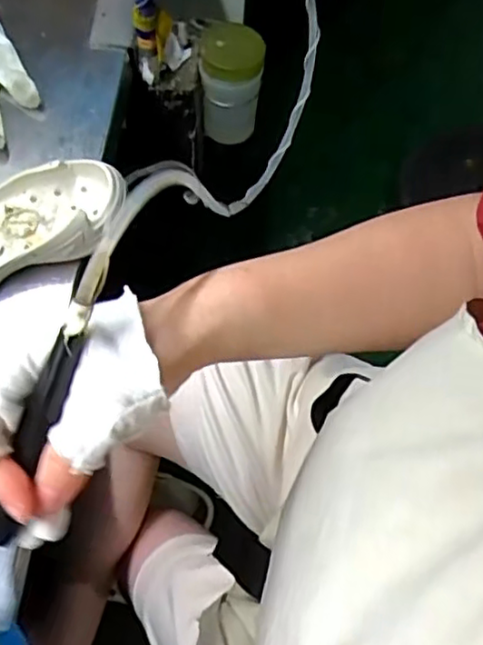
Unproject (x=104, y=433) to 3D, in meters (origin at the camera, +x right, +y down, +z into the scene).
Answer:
(-0.053, 0.043, 0.252)

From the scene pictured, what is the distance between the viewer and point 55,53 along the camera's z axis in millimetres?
678

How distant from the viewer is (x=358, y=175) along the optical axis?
1514 millimetres

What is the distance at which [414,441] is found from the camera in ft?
0.846

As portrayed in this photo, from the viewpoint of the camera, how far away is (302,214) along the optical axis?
1.410 metres

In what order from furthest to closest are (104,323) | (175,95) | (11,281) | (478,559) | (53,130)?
(175,95) > (53,130) > (11,281) > (104,323) > (478,559)

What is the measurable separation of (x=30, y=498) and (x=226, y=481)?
0.340 metres

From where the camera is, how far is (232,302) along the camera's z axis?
301mm

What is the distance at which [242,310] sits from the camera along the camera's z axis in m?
0.302

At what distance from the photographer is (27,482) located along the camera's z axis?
0.858 feet

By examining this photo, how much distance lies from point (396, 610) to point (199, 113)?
2.190 ft

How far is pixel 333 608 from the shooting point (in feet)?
0.830

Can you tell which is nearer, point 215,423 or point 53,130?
point 215,423

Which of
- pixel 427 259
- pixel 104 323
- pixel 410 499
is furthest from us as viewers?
pixel 427 259

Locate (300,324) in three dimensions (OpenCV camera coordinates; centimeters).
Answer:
(2.9, 0.1, 32.2)

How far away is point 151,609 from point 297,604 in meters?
0.387

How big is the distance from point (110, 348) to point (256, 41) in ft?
1.922

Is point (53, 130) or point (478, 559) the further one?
point (53, 130)

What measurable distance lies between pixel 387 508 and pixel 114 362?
0.119m

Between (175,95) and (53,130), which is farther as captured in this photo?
(175,95)

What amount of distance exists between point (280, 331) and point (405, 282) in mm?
71

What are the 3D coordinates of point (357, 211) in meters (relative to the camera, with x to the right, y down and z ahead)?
(0.271, -0.262, 1.516)

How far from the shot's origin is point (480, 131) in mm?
1525
